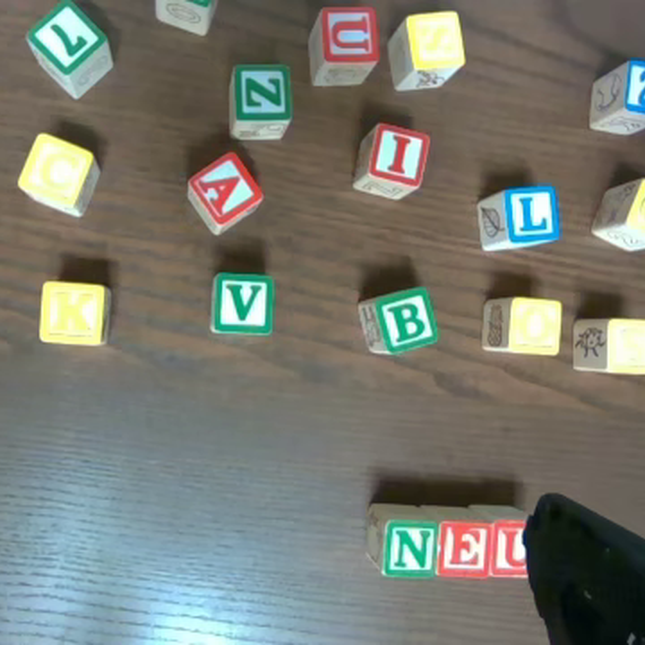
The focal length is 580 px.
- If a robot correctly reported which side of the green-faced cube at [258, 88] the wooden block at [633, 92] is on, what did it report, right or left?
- Right
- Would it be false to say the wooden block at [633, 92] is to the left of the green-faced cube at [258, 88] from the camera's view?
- Yes
